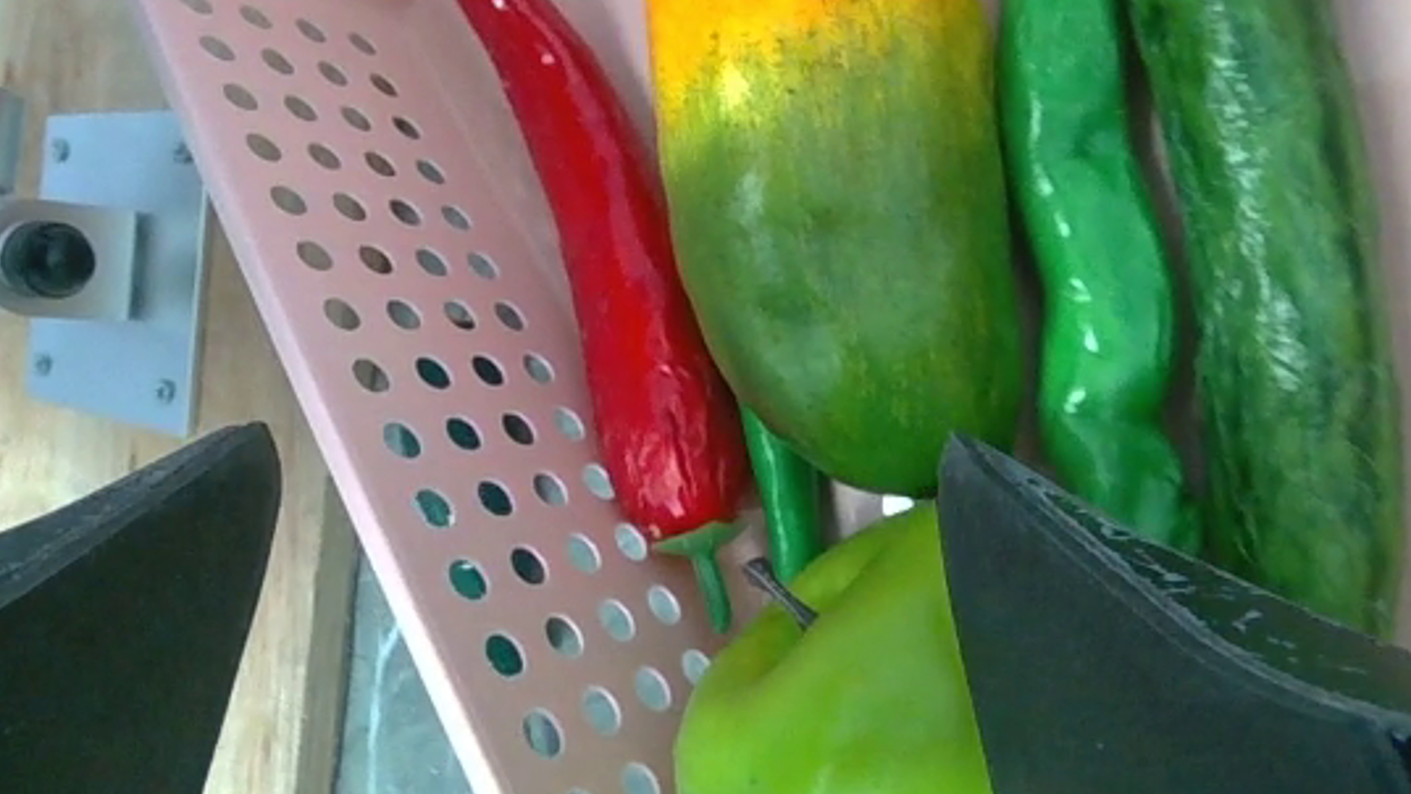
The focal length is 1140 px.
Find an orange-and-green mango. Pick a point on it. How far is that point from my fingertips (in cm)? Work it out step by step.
Where the fingertips would meet: at (607, 459), depth ≈ 14.9 cm
Orange-and-green mango: at (831, 161), depth ≈ 18.0 cm
Ahead = object depth - fingertip depth = 18.0 - 14.9 = 3.1 cm
Right of the fingertips ≈ 3.4 cm
Down from the fingertips ≈ -4.3 cm
Total distance = √(ahead² + right² + down²) = √(3.1² + 3.4² + (-4.3)²) = 6.3 cm
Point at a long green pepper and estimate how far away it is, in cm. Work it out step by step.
Position in the image: (1078, 190)
Opposite edges: (1001, 127), (1128, 108)
Apparent size = √((1128 - 1001)² + (127 - 108)²) = 128 px
Real size ≈ 2.2 cm
Depth = focal length · real size / apparent size = 1140 · 2.2 / 128 = 19.6 cm
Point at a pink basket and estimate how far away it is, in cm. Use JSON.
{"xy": [332, 161], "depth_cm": 25.4}
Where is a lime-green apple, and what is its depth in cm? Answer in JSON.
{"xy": [831, 766], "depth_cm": 15.2}
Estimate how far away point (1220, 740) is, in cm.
7.5
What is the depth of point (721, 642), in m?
0.237
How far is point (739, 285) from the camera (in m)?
0.187
